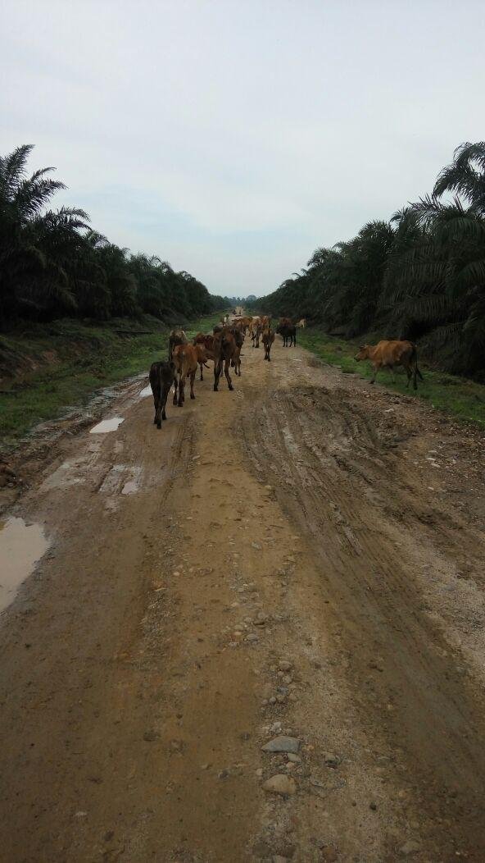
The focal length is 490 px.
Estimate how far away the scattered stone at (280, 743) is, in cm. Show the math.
Edge pixels: (262, 746), (299, 746)
Physical size ≈ 22.4 cm
Size in the image = 299 − 262 = 37 px
Distance from the camera = focal length × physical size / size in the image = 490 × 22.4 / 37 = 296.6 cm
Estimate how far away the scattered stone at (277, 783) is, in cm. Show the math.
Edge pixels: (263, 785), (295, 785)
Physical size ≈ 17.9 cm
Size in the image = 295 − 263 = 32 px
Distance from the camera = focal length × physical size / size in the image = 490 × 17.9 / 32 = 274.1 cm
